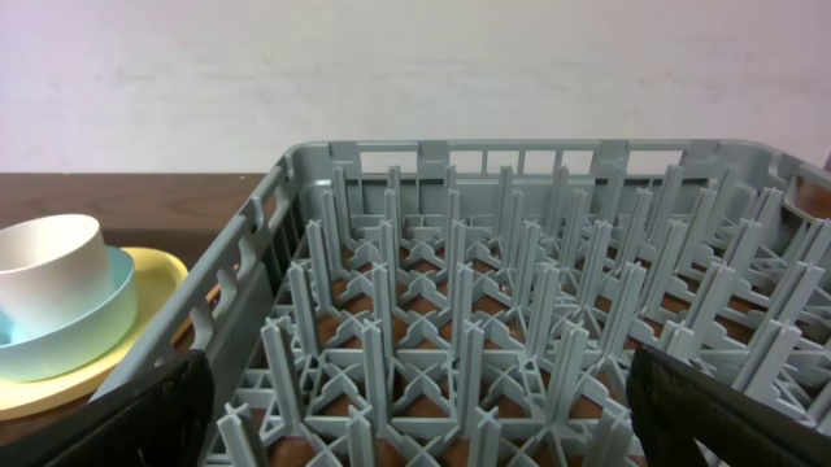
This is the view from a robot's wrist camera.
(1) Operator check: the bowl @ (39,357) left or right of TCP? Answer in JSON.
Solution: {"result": "left"}
